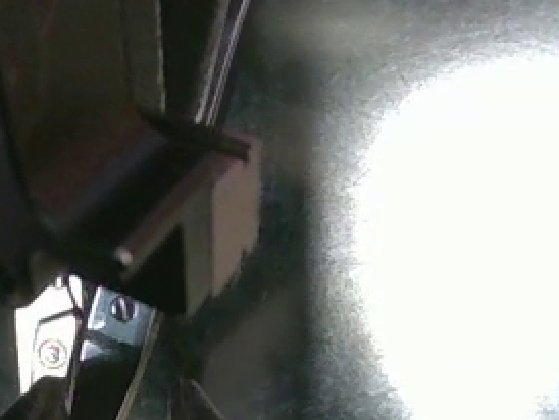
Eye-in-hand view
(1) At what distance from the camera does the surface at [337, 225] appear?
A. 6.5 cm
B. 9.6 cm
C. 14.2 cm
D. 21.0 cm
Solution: C. 14.2 cm
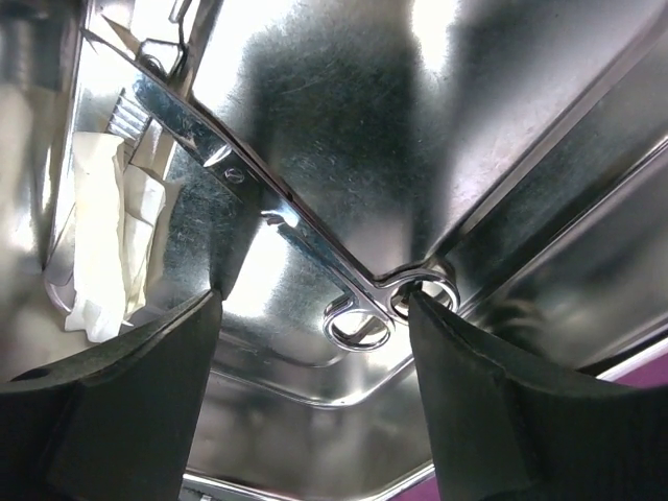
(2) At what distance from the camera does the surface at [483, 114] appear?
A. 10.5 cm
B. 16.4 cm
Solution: A. 10.5 cm
